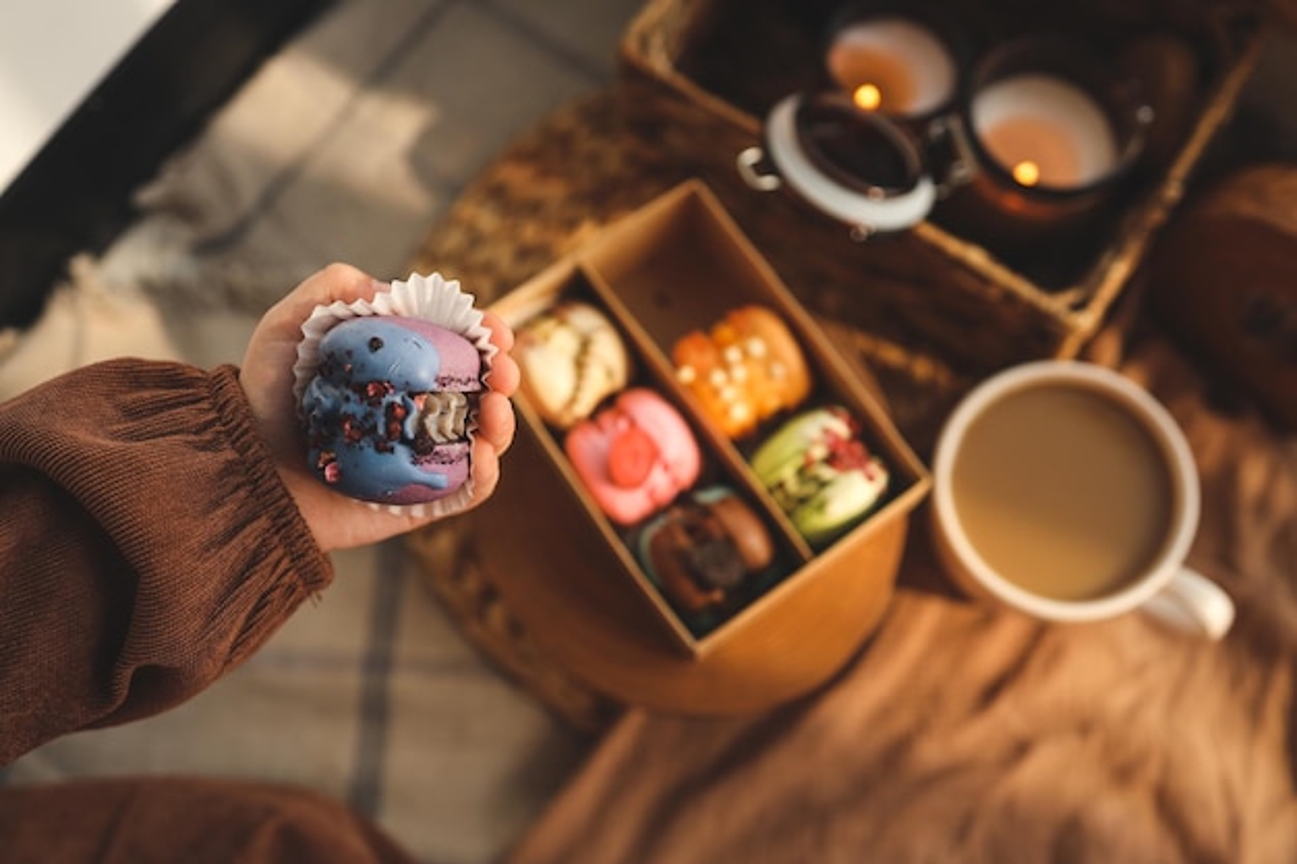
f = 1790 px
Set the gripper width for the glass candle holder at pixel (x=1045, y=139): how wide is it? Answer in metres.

0.080 metres.

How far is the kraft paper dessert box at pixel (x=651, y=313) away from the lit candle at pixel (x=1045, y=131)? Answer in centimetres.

16.5 centimetres.

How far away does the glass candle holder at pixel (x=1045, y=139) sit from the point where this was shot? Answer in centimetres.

67.6 centimetres.

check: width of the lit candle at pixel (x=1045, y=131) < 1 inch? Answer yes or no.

No.

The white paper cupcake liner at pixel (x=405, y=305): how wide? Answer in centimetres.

5.8 centimetres.

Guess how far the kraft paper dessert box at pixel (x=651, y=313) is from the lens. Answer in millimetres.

668 millimetres.

